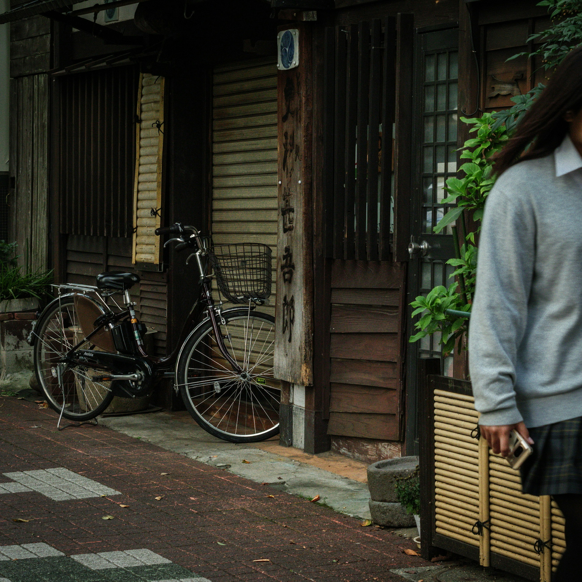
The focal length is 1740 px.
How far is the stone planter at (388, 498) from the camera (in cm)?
916.9
